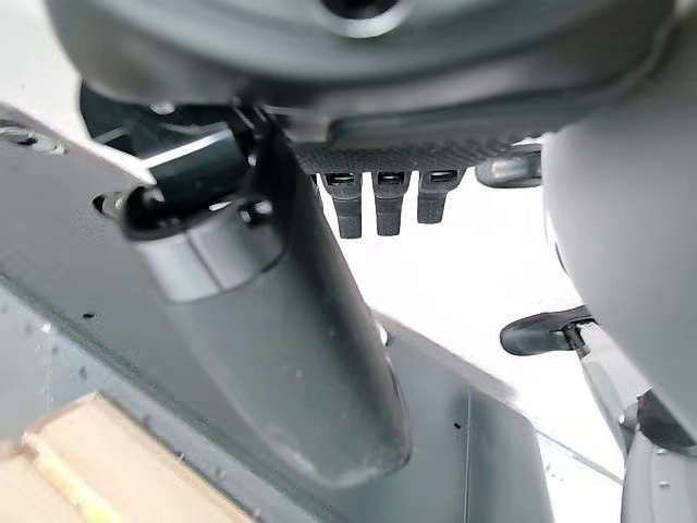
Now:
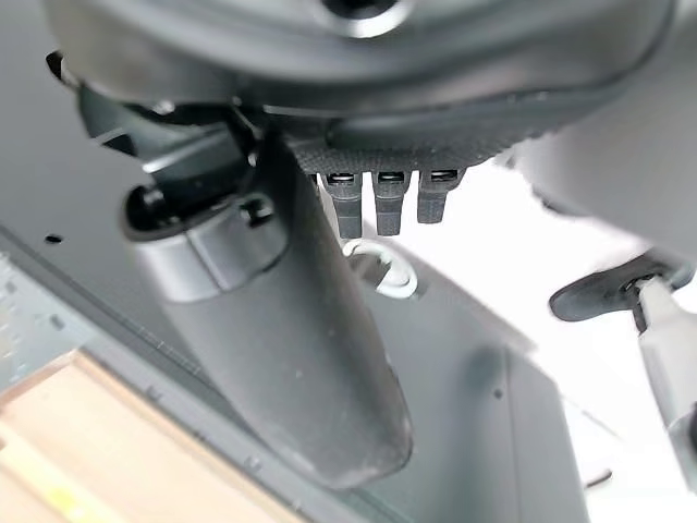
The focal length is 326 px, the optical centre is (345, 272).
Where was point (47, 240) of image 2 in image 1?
[84, 316]
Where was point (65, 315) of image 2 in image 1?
[93, 366]
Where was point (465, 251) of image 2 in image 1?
[425, 305]
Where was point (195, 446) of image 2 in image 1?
[179, 465]
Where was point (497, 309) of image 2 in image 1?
[464, 355]
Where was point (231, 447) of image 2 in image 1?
[205, 460]
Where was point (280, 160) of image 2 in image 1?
on the gripper
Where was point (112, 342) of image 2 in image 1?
[122, 382]
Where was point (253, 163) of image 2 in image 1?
on the gripper
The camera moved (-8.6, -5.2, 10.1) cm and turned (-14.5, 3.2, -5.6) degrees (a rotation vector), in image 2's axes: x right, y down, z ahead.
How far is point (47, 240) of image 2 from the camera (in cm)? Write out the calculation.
Match in image 1: (84, 316)
Lens distortion: small
Without the rotation = (84, 316) rotated by (14.5, -3.2, 5.6) degrees = (51, 205)
Shift in y = 205 - 240 = -35 px
Pixels from centre = 205 - 272 = -67 px
Depth = (focal length · move down - pixels from centre · move ahead) / shift = (326 · (-5.2) - (-67) · 10.1) / (-35) = (-1695.2 - (-676.7)) / (-35) = -1018.5 / (-35) = 29.1 cm
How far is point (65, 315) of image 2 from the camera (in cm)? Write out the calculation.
Match in image 1: (93, 366)
Lens distortion: small
Without the rotation = (93, 366) rotated by (14.5, -3.2, 5.6) degrees = (67, 257)
Shift in y = 257 - 315 = -58 px
Pixels from centre = 257 - 272 = -15 px
Depth = (focal length · move down - pixels from centre · move ahead) / shift = (326 · (-5.2) - (-15) · 10.1) / (-58) = (-1695.2 - (-151.5)) / (-58) = -1543.7 / (-58) = 26.6 cm
